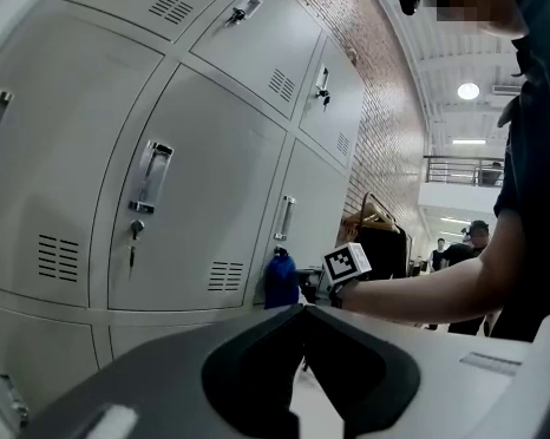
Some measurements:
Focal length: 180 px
depth to the handle near (286, 217) (cm) ... 43.3
estimated 3D distance, the cloth near (281, 279) to the cube near (347, 264) (cm) ... 15.5
the cloth near (281, 279) rearward offset from the cube near (347, 264) (cm) ... 8.1
